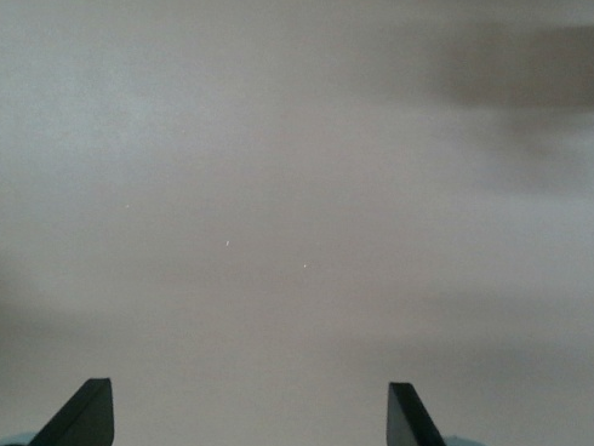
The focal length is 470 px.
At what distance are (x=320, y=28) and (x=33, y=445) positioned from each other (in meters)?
0.519

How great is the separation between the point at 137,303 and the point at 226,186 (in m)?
0.183

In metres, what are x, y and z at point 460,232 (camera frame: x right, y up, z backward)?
(0.194, -0.011, -0.564)

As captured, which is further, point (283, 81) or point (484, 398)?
point (484, 398)

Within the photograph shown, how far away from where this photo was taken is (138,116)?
551 mm

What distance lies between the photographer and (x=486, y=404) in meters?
0.585

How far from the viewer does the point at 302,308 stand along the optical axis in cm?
57.4

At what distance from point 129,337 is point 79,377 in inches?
3.34

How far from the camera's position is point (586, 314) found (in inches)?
22.60

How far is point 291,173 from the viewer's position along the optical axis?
558 mm

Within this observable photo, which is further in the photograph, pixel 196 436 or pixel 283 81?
pixel 196 436

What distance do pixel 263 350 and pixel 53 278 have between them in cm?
27.5

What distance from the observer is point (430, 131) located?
553 mm

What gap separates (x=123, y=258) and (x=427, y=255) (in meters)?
0.369

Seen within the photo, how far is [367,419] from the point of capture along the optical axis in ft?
1.928

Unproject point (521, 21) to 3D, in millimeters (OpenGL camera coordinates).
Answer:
(258, 231, -540)

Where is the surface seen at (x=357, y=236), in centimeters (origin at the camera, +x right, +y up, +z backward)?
(7.2, -1.7, -56.5)

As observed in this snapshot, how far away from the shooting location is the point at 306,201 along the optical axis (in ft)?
1.840

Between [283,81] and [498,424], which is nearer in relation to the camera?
[283,81]

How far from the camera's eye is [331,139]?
0.554m

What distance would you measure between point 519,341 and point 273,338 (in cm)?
30.1
